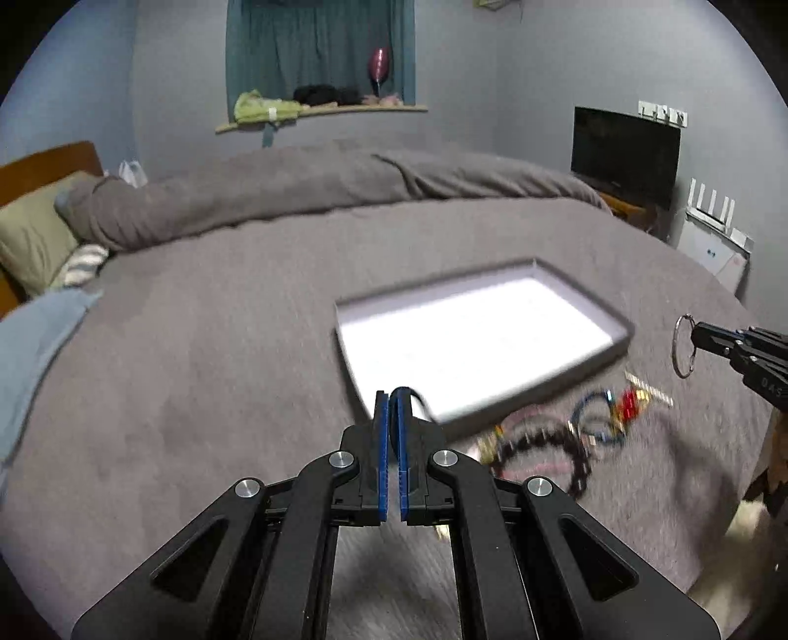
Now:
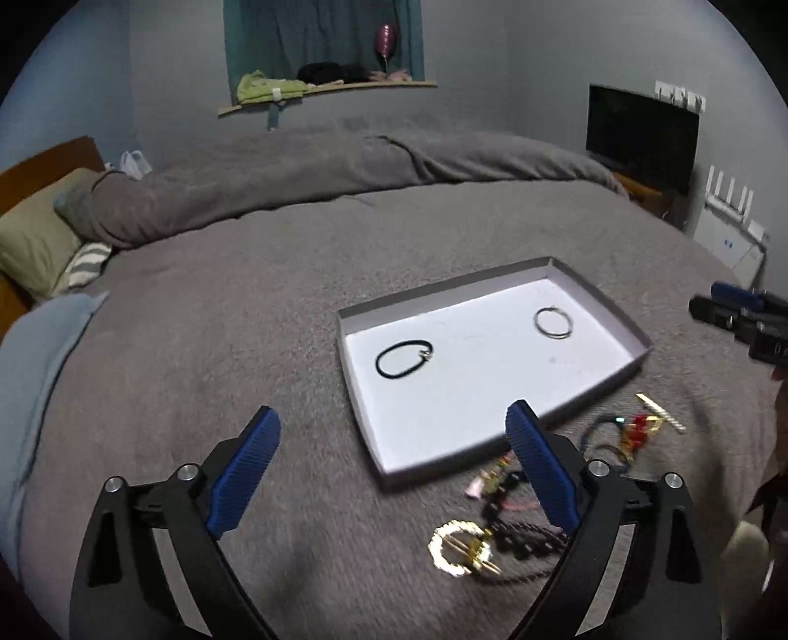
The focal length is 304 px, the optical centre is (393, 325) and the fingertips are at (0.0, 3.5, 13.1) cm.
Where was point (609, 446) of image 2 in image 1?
[600, 419]
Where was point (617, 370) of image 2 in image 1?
[599, 350]
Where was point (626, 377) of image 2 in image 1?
[611, 358]
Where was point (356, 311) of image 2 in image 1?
[352, 303]
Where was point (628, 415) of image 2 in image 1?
[616, 391]
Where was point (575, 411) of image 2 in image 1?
[563, 387]
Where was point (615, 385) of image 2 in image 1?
[600, 365]
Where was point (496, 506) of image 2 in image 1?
[495, 473]
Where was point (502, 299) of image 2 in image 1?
[489, 293]
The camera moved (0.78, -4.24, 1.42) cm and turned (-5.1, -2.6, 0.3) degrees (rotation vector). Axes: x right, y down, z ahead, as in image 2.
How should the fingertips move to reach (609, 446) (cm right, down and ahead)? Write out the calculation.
Match in image 1: (600, 419)
Lens distortion: too large to triangulate
Depth ≈ 19.7 cm
Right of the camera ≈ 18.5 cm
Down from the camera ≈ 10.4 cm
Offset = (right, down, depth) − fingertips = (18.5, 10.4, 19.7) − (0.0, 3.5, 13.1) = (18.5, 6.9, 6.6) cm
Would the fingertips close on that exact spot? no
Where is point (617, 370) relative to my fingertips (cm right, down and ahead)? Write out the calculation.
Match in image 1: (599, 350)
Lens distortion: too large to triangulate
Depth ≈ 21.1 cm
Right of the camera ≈ 19.6 cm
Down from the camera ≈ 4.0 cm
Offset = (right, down, depth) − fingertips = (19.6, 4.0, 21.1) − (0.0, 3.5, 13.1) = (19.6, 0.5, 8.0) cm
Would the fingertips close on that exact spot? no
